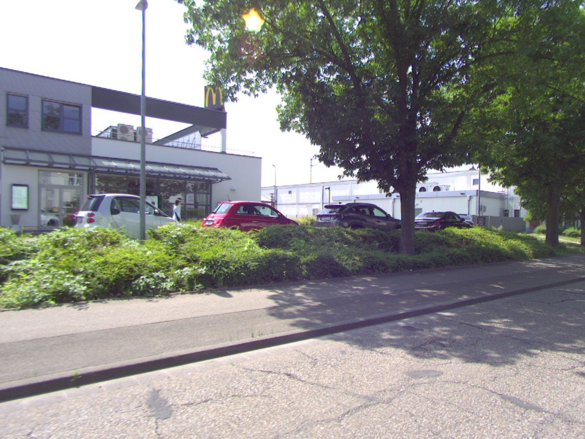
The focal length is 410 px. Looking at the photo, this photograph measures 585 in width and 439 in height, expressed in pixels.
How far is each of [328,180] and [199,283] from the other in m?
59.2

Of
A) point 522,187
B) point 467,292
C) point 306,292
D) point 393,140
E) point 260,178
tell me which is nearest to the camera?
point 306,292

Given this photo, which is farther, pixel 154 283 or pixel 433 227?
pixel 433 227

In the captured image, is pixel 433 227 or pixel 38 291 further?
pixel 433 227

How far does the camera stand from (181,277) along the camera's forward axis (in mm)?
8043

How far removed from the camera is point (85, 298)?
702 centimetres

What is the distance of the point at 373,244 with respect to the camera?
1368cm

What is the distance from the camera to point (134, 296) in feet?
23.9

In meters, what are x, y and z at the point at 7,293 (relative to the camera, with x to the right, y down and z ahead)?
(-4.36, 1.11, 6.60)

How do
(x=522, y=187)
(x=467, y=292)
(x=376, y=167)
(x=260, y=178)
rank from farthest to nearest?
(x=260, y=178)
(x=522, y=187)
(x=376, y=167)
(x=467, y=292)

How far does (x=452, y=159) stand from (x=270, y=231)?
7484 millimetres

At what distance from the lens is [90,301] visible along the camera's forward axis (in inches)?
270

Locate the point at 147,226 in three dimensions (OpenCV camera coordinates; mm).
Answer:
(-3919, 185, 11505)

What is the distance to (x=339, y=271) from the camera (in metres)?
10.2

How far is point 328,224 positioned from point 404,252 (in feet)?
11.2

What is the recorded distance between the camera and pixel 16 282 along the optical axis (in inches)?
312

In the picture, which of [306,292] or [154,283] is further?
[306,292]

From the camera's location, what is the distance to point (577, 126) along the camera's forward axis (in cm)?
1914

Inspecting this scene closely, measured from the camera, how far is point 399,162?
43.1 feet

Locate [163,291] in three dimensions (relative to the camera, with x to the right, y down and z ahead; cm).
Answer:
(-236, 128, 775)

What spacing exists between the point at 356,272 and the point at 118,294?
18.7ft

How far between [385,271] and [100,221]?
24.9 ft

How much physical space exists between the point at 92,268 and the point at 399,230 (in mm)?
11662
